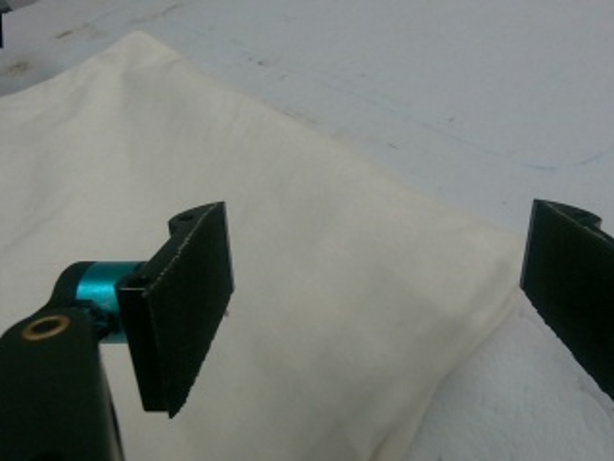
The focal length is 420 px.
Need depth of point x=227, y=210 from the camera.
Approximately 8.0 inches.
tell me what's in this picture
a cream cloth lies on a pale, scuffed surface, with two black gripper fingers in front of it.
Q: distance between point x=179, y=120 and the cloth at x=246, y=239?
Close to 4.9 inches.
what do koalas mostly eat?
koalas mostly eat eucalyptus leaves.
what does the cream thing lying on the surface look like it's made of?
woven fabric, maybe cotton
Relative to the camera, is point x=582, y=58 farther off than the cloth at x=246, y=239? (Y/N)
Y
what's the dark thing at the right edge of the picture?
it's one of the gripper's black fingers.
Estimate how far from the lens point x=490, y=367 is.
Approximately 5.4 inches.
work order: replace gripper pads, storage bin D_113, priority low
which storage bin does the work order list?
bin D_113
